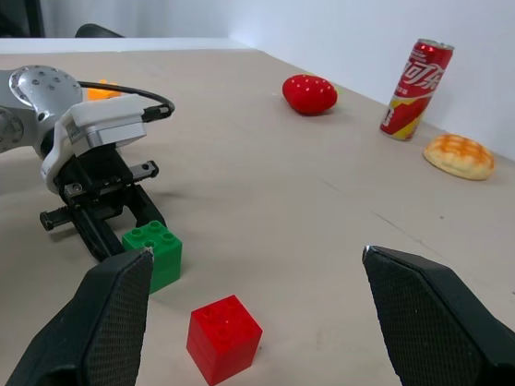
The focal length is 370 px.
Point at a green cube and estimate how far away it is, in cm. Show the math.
Position in the image: (152, 235)
Edge pixels: (141, 226), (174, 281)
Apparent size = sqrt((174 - 141)**2 + (281 - 226)**2) = 64 px
Real size ~ 4.6 cm
Distance = focal length * real size / apparent size = 370 * 4.6 / 64 = 26.6 cm
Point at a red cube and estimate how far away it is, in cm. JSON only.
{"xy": [224, 334], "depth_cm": 19.6}
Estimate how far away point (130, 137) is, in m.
0.24
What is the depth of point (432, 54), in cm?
52.1
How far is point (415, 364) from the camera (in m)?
0.08
